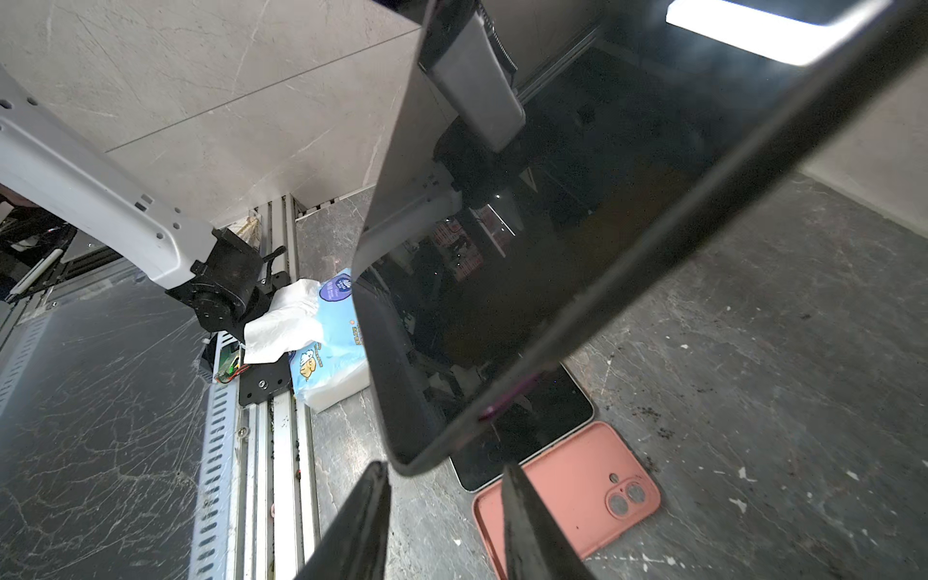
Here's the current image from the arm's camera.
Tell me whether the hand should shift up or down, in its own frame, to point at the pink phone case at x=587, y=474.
In the gripper's own frame, pointing straight at the pink phone case at x=587, y=474 requires the gripper to move down.
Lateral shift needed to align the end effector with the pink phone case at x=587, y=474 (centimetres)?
For the pink phone case at x=587, y=474: 12.6 centimetres right.
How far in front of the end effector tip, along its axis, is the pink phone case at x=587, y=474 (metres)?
Still 0.132 metres.
